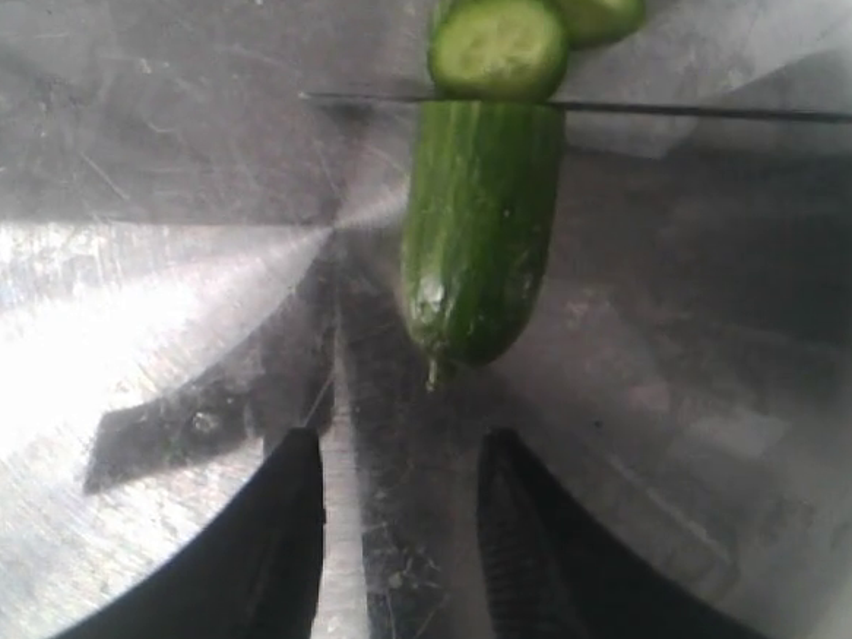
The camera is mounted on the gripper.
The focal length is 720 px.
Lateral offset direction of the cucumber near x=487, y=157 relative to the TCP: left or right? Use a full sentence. The lateral correction needed for the cucumber near x=487, y=157 is to the right.
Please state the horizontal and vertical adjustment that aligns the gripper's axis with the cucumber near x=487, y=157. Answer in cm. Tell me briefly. Go 1.2 centimetres to the right and 5.3 centimetres up.
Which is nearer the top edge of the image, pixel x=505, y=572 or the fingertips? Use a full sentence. The fingertips are nearer the top of the image than pixel x=505, y=572.
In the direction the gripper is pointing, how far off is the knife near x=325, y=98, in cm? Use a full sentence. The knife near x=325, y=98 lies ahead of the gripper tips, along the gripper axis, by 3.7 centimetres.
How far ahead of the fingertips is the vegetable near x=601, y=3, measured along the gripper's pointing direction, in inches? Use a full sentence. The fingertips would draw level with the vegetable near x=601, y=3 after a forward move of 1.1 inches.
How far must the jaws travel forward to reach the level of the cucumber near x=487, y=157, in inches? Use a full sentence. Along the tool axis, the cucumber near x=487, y=157 sits beyond the tool tip by 0.2 inches.
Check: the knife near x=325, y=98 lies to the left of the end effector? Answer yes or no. yes
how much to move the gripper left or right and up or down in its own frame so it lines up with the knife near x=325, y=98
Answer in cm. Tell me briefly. Shift 1.4 centimetres to the left and 5.8 centimetres up.
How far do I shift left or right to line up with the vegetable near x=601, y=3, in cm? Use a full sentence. The left/right displacement of the vegetable near x=601, y=3 relative to the tool tip is 3.3 centimetres to the right.
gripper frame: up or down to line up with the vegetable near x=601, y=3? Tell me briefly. Move up.
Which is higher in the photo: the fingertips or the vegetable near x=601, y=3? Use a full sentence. In the photo, the vegetable near x=601, y=3 appears higher than the fingertips.
